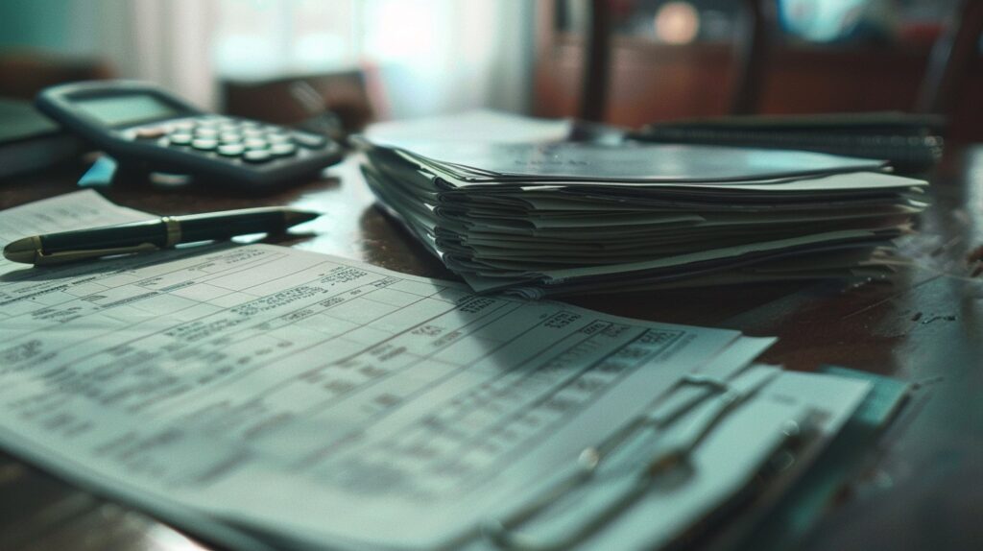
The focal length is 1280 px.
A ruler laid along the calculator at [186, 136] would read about 149 millimeters.
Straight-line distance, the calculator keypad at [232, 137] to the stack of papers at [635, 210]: 257 millimeters.
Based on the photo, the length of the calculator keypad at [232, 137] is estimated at 96 millimeters.
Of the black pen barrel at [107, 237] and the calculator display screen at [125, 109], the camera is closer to the black pen barrel.
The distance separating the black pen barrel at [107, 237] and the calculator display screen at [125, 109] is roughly 188 millimeters.
